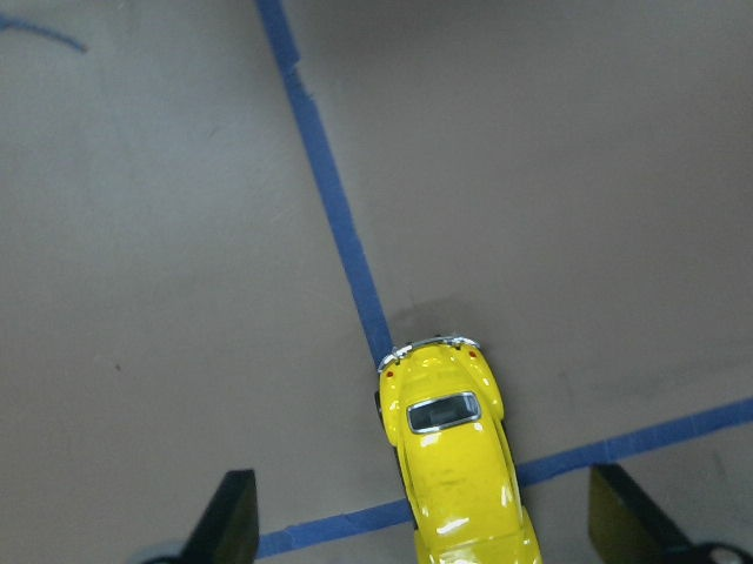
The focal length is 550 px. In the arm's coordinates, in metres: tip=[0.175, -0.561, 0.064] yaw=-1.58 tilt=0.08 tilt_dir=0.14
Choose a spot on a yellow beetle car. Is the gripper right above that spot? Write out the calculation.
Yellow beetle car: pixel (440, 408)
Spot straight below the gripper: (413, 436)
Gap right in the image ≈ 0.011 m
Gap up in the image ≈ 0.009 m
Image right, in the arm's axes = (cos(yaw), sin(yaw)) = (cos(-1.58), sin(-1.58)) = (-0.009, -1.000)
Image up, in the arm's axes = (-sin(yaw), cos(yaw)) = (1.000, -0.009)
Move = gap right × image right + gap up × image up = 0.011 × (-0.009, -1.000) + 0.009 × (1.000, -0.009) = (0.009, -0.011) m
Goal = tip + move = (0.175, -0.561) + (0.009, -0.011) = (0.184, -0.572) m
Length of the move = √(0.009² + (-0.011)²) = 0.014 m
Lined up (within 0.02 m)? 0.014 < 0.02, so yes
